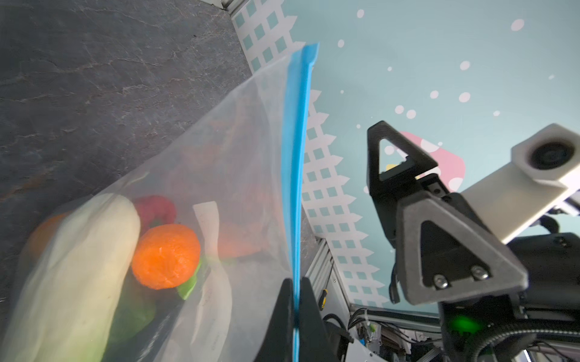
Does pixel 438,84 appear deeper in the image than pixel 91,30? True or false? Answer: true
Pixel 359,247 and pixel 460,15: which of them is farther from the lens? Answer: pixel 359,247
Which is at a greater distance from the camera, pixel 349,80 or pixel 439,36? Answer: pixel 349,80
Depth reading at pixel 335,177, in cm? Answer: 61.0 centimeters
